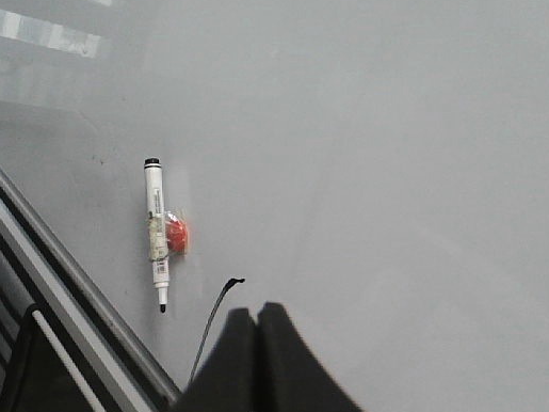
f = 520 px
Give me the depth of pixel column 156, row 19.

49.6 centimetres

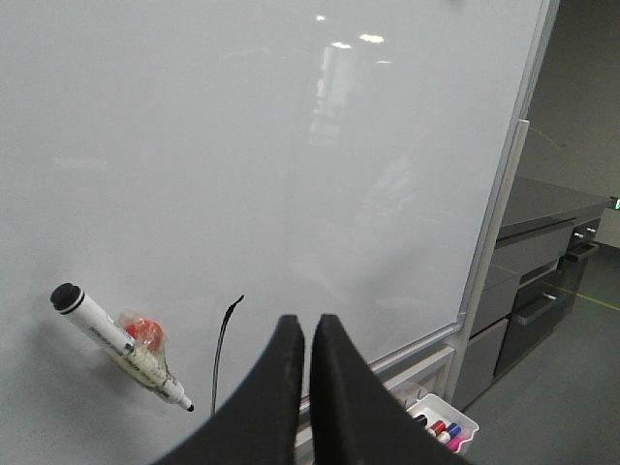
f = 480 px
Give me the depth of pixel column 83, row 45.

23.4 centimetres

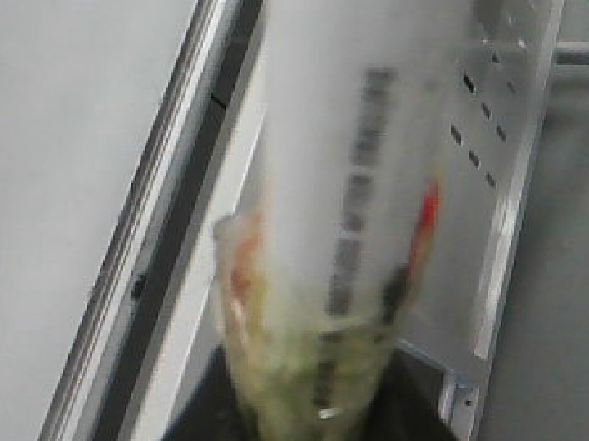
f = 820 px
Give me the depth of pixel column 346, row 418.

9.3 centimetres

